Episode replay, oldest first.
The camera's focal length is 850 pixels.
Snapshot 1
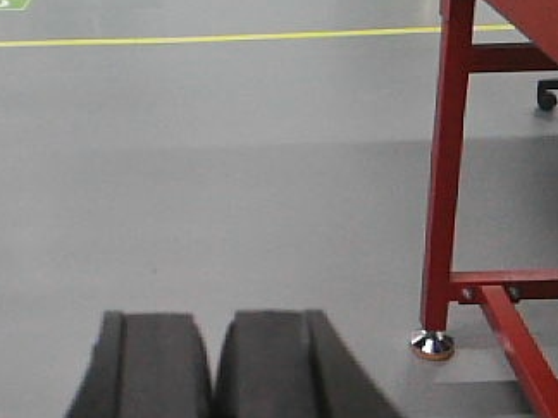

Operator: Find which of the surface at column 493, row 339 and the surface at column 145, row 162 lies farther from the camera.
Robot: surface at column 145, row 162
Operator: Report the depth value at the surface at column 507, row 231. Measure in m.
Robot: 1.91
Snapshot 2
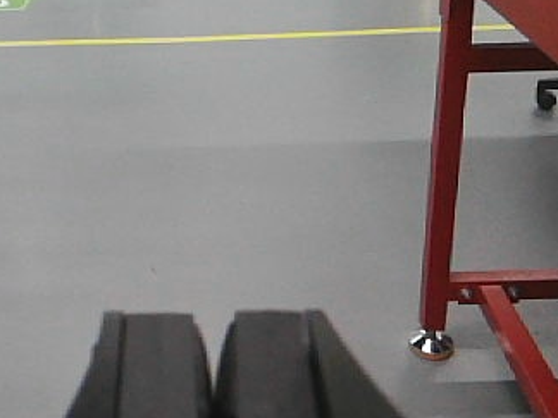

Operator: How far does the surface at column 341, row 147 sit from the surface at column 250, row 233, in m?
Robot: 0.50
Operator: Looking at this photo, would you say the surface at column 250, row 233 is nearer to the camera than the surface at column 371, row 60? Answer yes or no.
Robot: yes
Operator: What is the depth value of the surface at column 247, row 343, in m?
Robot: 0.11
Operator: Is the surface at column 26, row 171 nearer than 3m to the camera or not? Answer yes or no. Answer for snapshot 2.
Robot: yes
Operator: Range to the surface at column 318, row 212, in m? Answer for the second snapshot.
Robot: 1.99
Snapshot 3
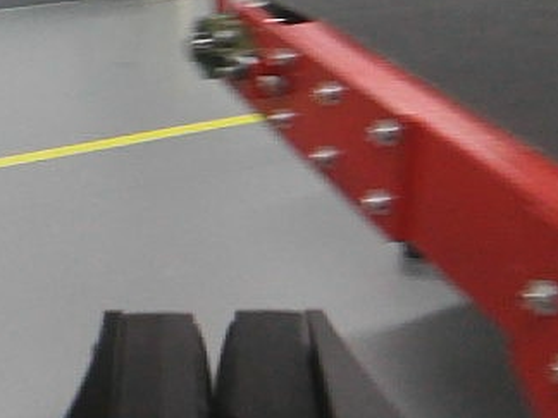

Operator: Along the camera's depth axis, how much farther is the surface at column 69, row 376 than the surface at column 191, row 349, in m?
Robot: 1.36
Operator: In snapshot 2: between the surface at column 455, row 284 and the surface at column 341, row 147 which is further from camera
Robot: surface at column 341, row 147
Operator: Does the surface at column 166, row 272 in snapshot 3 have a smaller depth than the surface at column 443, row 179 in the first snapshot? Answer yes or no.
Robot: no
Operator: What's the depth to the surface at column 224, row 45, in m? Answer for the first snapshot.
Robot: 3.06
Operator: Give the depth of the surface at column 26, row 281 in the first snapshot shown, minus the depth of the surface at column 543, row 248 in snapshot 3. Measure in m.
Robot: 1.27
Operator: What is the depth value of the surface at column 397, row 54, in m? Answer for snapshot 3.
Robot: 0.70
